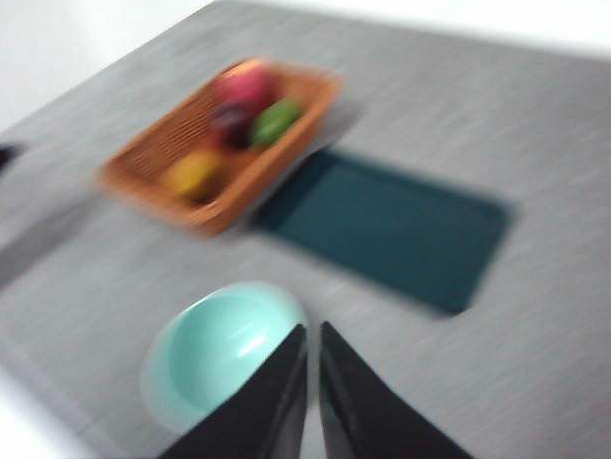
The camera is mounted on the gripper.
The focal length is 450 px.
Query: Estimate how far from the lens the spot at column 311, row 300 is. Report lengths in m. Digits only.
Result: 0.464
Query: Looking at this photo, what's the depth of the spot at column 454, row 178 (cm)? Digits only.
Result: 55.3
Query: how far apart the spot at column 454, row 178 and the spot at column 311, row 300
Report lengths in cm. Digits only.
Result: 24.1
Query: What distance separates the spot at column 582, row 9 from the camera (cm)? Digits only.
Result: 66.5
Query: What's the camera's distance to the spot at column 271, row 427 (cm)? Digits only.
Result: 7.5
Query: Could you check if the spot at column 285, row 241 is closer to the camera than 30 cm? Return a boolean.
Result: False
